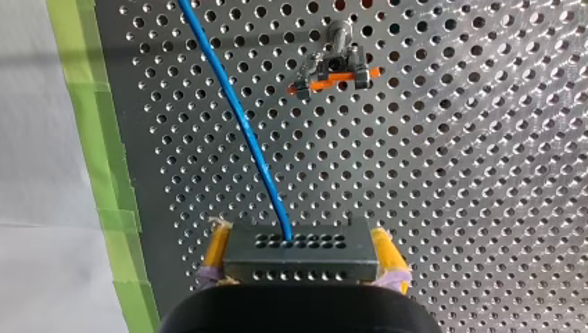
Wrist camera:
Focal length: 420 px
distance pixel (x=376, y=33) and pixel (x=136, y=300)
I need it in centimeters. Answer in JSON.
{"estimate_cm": 37.7}
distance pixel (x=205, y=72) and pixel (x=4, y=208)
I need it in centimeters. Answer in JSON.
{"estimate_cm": 28.9}
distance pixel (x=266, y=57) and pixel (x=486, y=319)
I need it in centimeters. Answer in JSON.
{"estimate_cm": 33.2}
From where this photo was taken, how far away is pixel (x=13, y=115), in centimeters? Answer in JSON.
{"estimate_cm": 39.7}
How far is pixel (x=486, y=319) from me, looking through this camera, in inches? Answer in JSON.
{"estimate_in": 16.6}
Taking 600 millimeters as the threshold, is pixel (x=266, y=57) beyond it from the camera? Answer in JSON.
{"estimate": false}
